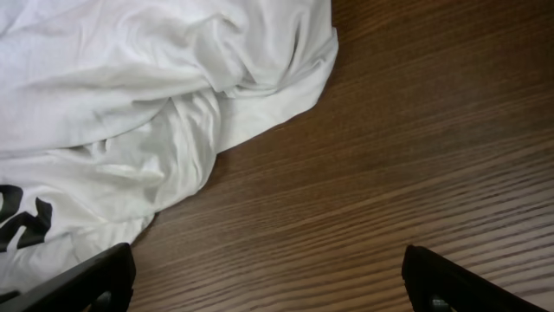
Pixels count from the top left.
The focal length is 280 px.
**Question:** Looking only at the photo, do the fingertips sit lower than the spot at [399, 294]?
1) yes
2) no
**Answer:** 2) no

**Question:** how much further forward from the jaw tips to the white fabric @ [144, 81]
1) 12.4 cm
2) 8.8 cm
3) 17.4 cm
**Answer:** 3) 17.4 cm

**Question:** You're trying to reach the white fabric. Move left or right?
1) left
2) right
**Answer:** 1) left

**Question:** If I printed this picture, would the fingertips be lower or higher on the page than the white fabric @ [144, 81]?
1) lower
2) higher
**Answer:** 1) lower

